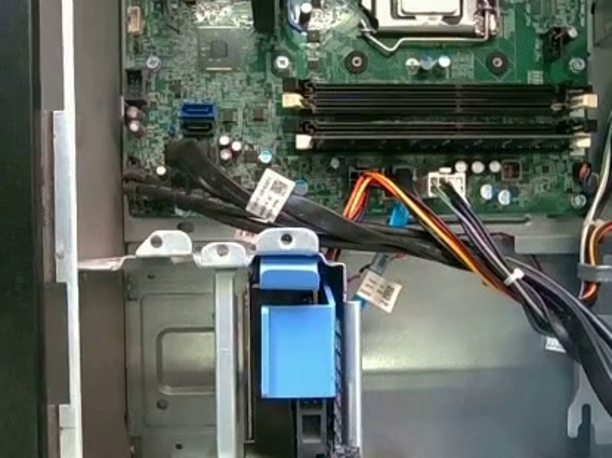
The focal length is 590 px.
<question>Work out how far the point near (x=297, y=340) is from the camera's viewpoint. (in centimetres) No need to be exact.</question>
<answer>16 centimetres.</answer>
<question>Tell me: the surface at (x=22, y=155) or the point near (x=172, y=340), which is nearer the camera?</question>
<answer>The surface at (x=22, y=155).</answer>
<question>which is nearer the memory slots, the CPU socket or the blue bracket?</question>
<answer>The CPU socket, which is right above the memory slots.</answer>
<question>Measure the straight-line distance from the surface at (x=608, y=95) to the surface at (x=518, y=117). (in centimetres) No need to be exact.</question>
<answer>6 centimetres.</answer>
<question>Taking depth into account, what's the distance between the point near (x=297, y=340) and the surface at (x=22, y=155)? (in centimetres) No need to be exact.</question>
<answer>9 centimetres.</answer>
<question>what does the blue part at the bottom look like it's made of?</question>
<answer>It looks like plastic.</answer>
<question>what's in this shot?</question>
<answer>The inside of an open desktop computer, with a green motherboard at the top, cables running across the middle and a blue bracket in a metal bay below.</answer>
